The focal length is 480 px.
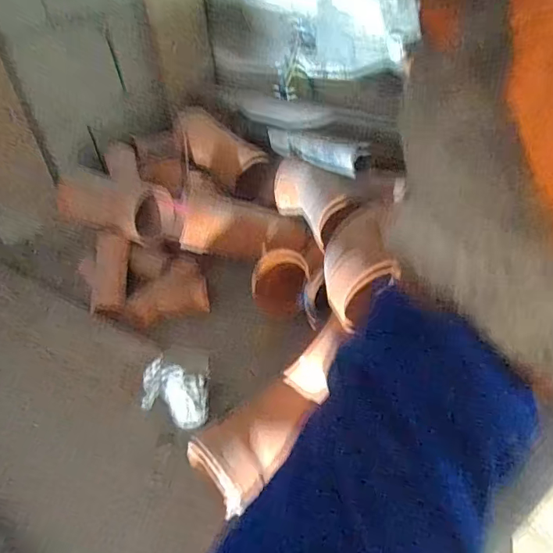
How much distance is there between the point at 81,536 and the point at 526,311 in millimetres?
836

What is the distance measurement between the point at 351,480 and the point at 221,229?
0.777 m

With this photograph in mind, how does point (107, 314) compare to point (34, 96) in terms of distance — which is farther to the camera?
point (34, 96)

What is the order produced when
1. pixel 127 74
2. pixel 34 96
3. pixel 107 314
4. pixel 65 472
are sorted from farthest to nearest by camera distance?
pixel 127 74 > pixel 34 96 > pixel 107 314 > pixel 65 472

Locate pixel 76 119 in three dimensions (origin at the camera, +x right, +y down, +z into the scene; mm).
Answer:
(-473, -371, 1143)

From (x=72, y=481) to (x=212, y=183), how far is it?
2.055 feet

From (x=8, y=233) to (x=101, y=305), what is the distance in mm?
326

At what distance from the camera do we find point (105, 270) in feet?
3.137

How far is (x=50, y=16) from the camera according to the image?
1.018m

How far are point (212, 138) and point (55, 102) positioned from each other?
0.370m

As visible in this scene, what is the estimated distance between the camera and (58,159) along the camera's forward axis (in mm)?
1137

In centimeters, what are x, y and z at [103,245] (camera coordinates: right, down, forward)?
(-34.8, -6.2, 97.5)

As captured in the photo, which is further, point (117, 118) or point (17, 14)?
point (117, 118)

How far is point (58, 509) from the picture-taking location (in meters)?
0.767

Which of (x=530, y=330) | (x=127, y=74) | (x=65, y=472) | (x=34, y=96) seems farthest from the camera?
(x=127, y=74)

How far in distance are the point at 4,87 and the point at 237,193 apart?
0.527m

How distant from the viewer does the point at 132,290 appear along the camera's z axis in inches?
38.21

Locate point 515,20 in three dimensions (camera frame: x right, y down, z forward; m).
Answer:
(0.060, -0.064, 0.121)

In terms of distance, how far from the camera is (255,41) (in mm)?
1197

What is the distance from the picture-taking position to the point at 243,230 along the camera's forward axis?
944 mm

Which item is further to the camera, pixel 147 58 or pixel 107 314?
pixel 147 58

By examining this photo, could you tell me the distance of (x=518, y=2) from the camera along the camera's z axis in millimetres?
121

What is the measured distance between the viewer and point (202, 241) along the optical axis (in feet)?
3.013
